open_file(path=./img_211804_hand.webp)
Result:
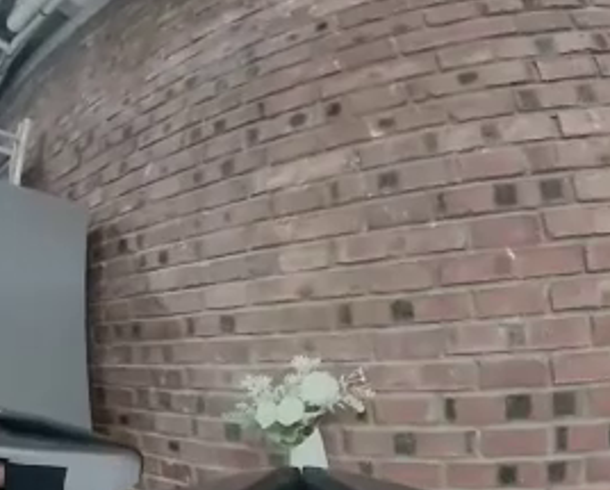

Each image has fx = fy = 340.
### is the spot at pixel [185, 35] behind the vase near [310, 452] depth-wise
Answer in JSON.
{"answer": true}

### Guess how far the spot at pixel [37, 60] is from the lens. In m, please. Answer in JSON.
{"answer_m": 1.507}

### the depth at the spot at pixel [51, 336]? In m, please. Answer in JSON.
{"answer_m": 0.707}

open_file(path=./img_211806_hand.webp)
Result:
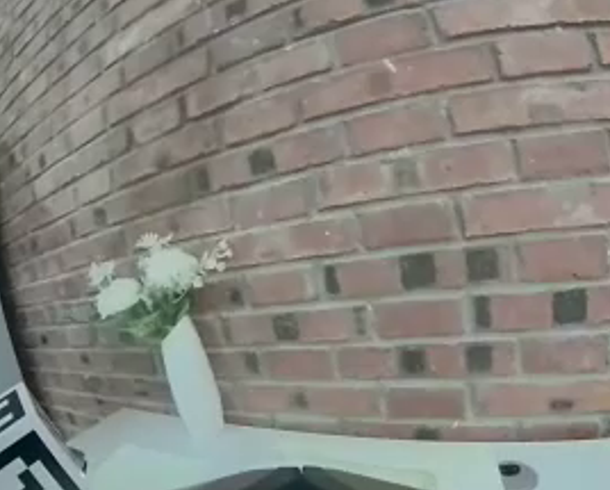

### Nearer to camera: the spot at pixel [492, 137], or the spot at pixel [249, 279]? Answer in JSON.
{"answer": "spot at pixel [492, 137]"}

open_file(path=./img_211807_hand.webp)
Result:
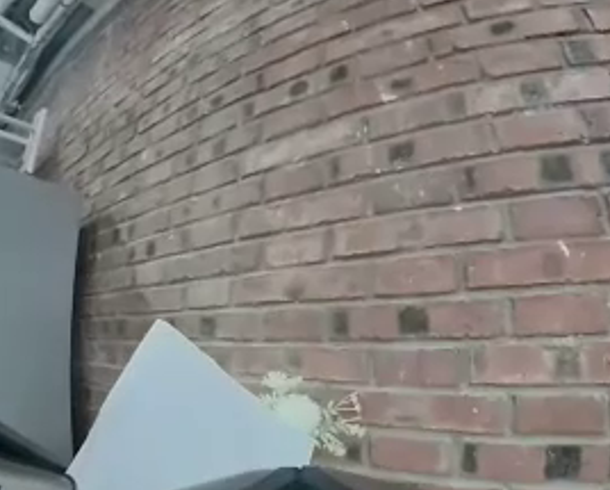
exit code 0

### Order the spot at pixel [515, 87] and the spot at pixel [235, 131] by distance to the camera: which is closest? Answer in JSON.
{"answer": "spot at pixel [515, 87]"}

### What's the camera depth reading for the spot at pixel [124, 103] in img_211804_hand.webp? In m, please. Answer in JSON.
{"answer_m": 1.016}

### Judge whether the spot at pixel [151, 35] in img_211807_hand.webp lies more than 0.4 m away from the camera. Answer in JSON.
{"answer": true}

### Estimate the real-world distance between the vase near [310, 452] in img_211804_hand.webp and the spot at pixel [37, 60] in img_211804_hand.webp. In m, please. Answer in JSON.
{"answer_m": 2.209}

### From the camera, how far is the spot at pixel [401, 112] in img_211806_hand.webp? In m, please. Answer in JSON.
{"answer_m": 0.401}

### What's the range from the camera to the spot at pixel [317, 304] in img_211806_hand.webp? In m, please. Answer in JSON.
{"answer_m": 0.460}

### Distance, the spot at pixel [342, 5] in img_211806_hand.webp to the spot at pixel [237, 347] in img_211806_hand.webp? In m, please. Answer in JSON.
{"answer_m": 0.505}

